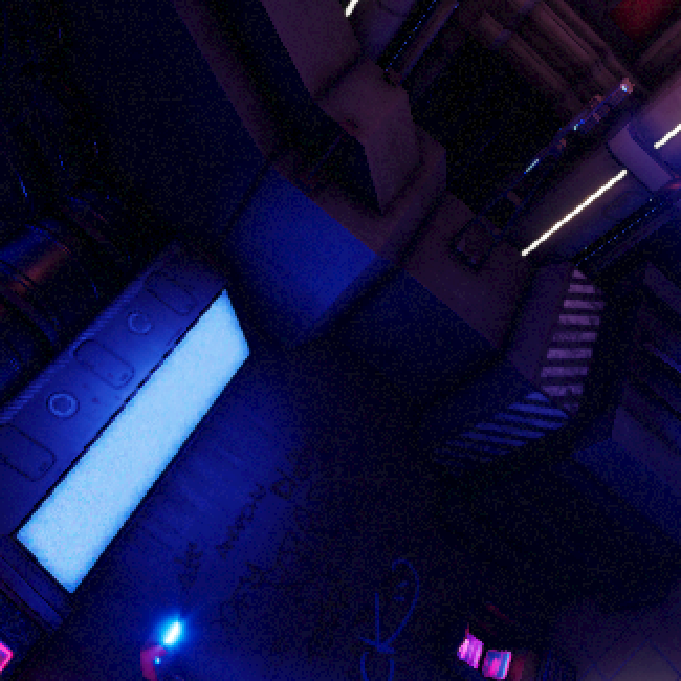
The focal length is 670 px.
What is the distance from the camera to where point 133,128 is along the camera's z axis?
9129mm

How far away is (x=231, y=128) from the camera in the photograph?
8468 mm

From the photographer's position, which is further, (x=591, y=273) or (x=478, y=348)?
(x=591, y=273)

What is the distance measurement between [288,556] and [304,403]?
2566 millimetres

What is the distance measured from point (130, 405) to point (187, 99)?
3.85 metres

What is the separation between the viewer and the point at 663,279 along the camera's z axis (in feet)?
36.1

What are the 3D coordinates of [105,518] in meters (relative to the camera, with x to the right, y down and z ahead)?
(-2.96, 2.28, 8.41)

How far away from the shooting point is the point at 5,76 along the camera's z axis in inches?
317

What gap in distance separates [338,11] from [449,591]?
879 cm

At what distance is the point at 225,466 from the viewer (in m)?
9.86

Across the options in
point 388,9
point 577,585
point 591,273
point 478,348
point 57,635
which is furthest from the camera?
point 591,273

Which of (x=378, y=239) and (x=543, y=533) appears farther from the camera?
(x=543, y=533)

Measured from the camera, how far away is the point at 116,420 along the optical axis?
842 cm

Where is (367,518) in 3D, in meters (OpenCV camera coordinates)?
(0.45, 2.91, 10.63)

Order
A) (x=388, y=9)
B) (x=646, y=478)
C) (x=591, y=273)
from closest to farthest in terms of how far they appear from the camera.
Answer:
1. (x=646, y=478)
2. (x=388, y=9)
3. (x=591, y=273)

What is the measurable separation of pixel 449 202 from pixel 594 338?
3.09 meters

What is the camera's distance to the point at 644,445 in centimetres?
869

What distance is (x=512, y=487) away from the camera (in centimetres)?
1000

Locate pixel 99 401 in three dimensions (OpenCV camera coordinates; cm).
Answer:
(-294, 78, 825)

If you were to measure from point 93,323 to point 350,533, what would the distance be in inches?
194

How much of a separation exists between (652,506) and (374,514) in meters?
4.18

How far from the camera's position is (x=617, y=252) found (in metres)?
11.5
